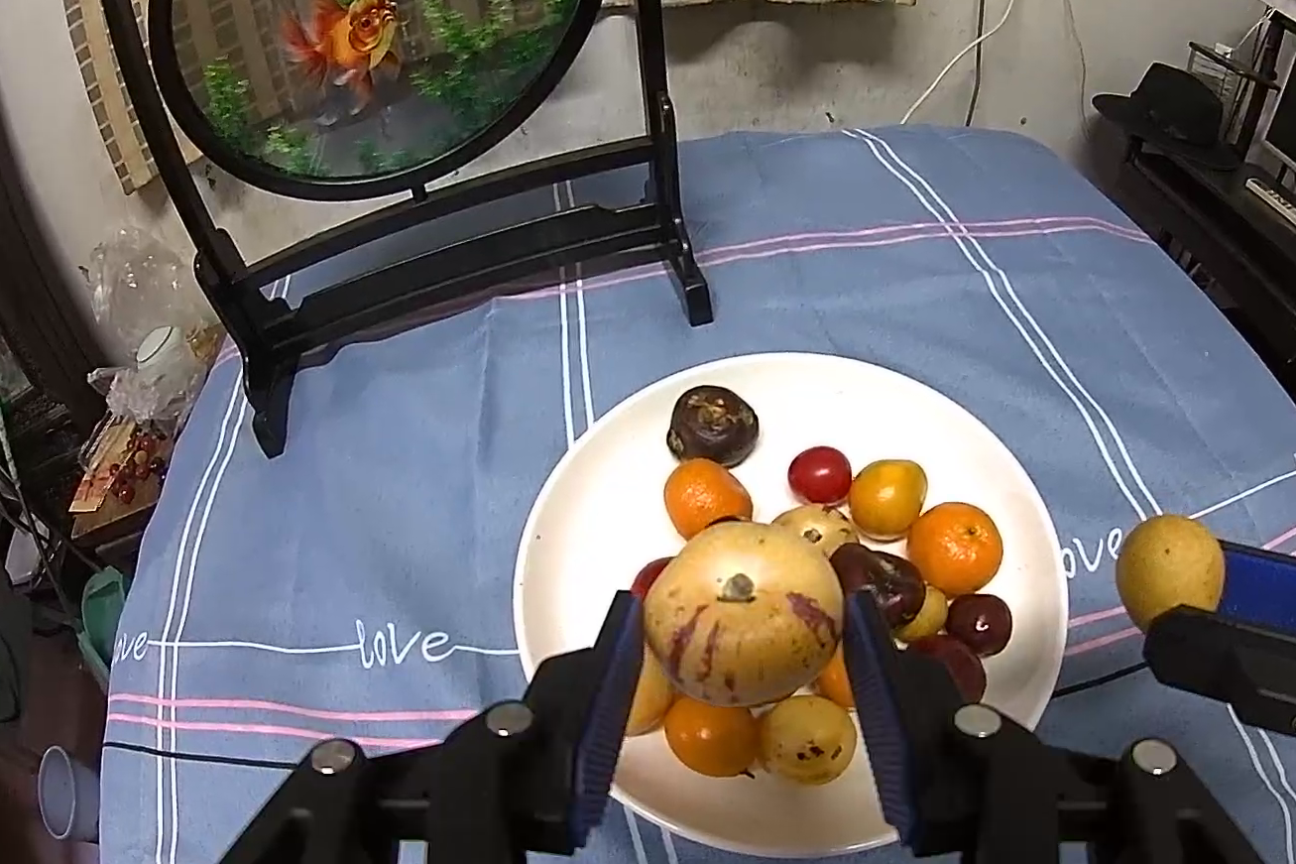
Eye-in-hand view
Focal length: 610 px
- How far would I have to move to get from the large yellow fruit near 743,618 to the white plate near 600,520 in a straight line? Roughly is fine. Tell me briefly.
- Around 20cm.
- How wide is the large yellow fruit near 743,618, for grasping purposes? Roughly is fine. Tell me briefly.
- Probably around 4cm.
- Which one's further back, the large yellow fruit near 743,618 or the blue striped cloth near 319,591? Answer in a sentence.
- The farther one is the blue striped cloth.
